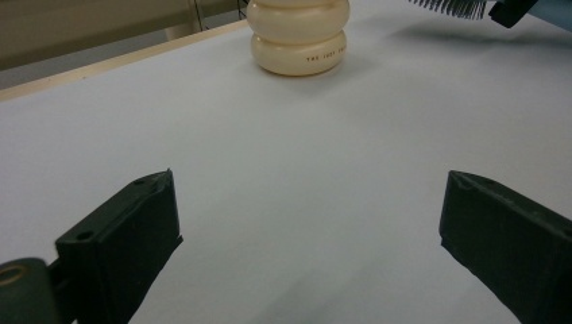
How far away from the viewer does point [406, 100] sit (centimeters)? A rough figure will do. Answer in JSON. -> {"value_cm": 27}
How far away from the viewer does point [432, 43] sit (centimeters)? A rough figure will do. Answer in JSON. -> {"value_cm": 36}
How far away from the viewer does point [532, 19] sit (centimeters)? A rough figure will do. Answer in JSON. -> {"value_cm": 40}
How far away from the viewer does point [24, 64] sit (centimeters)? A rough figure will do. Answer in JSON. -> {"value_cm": 129}
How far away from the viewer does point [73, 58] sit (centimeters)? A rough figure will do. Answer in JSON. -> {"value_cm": 140}
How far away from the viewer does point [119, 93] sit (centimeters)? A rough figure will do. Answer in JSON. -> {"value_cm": 30}
